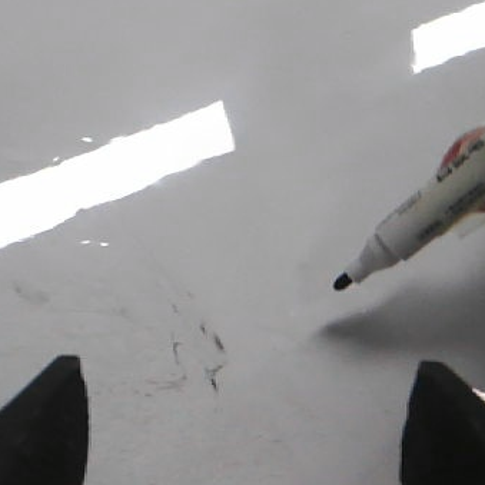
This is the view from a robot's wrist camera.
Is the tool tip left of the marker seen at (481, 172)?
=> Yes
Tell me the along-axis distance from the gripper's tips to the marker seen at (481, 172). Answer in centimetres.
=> 10.9
